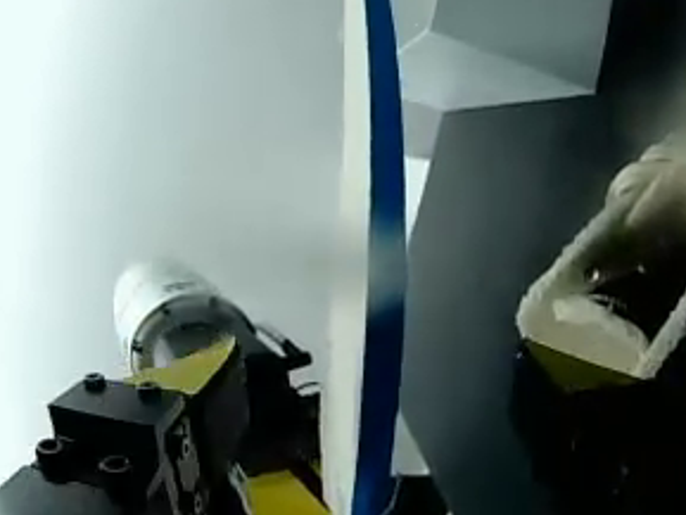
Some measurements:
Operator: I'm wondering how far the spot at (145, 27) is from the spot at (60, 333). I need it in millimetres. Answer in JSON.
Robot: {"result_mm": 1083}
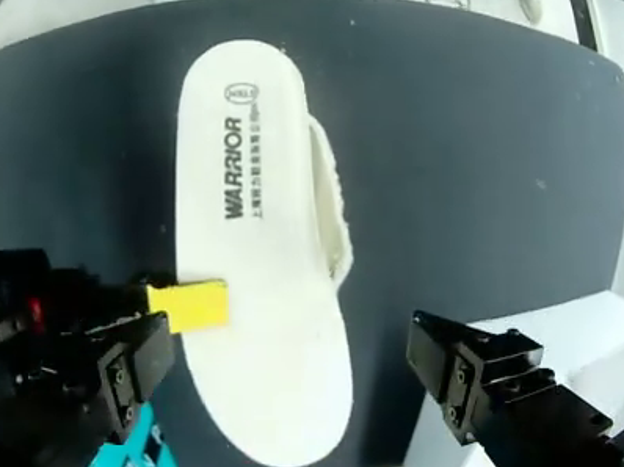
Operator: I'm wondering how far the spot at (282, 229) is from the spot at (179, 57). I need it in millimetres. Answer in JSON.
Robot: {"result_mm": 244}
